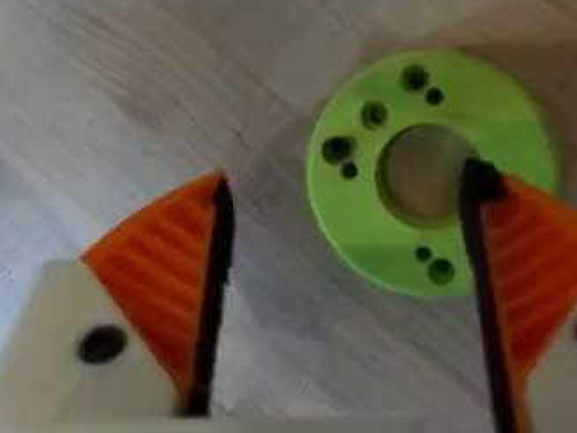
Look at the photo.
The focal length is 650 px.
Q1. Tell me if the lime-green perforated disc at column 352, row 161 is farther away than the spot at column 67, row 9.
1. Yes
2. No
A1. 2

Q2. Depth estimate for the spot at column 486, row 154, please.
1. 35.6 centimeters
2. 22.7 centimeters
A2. 2

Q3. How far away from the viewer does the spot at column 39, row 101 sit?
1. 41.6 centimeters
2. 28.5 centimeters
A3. 2

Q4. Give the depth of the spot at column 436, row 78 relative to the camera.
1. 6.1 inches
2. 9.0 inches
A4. 2

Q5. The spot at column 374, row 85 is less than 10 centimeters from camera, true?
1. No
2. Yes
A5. 1

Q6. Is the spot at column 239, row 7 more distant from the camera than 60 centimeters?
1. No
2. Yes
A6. 1

